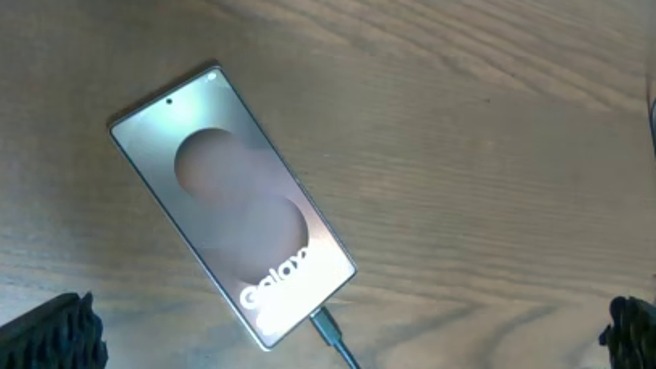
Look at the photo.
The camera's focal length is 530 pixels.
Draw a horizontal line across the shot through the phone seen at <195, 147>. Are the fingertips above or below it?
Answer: below
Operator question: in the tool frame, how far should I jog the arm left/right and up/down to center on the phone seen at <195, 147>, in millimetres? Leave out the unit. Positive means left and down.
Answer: (102, 72)
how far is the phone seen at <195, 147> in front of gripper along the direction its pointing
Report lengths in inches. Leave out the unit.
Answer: 8.4
